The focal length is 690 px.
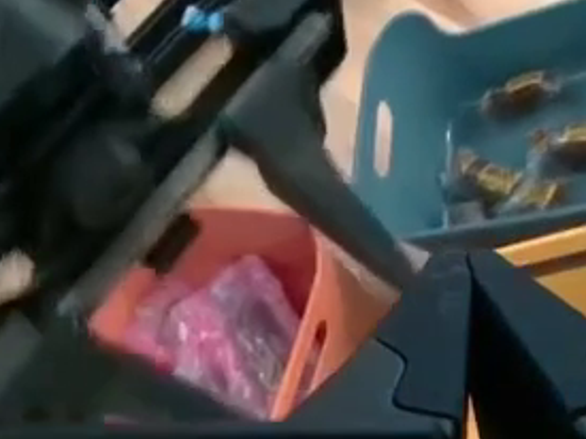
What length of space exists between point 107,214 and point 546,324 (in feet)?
0.482

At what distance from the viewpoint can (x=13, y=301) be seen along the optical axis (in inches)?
7.78

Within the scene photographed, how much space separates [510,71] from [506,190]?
77 millimetres

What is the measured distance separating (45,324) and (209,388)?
23.4cm

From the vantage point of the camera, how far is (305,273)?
0.422 m

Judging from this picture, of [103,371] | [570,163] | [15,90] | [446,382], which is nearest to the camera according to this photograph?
[446,382]

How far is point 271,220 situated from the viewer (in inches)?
15.07

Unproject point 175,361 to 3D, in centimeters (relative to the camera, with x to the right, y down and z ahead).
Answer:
(-6.7, 8.4, 44.1)

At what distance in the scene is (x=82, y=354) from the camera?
0.619ft

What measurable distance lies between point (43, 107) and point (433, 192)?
0.249 m

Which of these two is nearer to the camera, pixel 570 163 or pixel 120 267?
pixel 120 267

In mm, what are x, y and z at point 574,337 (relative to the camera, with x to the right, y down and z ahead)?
(30, 13, 72)

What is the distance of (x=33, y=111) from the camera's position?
18.1 cm

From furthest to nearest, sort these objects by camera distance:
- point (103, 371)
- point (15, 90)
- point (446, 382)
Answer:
point (103, 371)
point (15, 90)
point (446, 382)

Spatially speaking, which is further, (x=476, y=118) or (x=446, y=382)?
(x=476, y=118)

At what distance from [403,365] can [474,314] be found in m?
0.020

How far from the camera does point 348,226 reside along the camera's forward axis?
7.80 inches

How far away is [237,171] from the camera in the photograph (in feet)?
1.733

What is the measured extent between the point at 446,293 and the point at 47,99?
0.131 meters

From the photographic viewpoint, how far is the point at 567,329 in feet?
0.241

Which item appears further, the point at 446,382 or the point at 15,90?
the point at 15,90

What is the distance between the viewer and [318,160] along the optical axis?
0.204 metres

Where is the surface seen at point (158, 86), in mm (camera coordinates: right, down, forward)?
(-117, -120, 638)
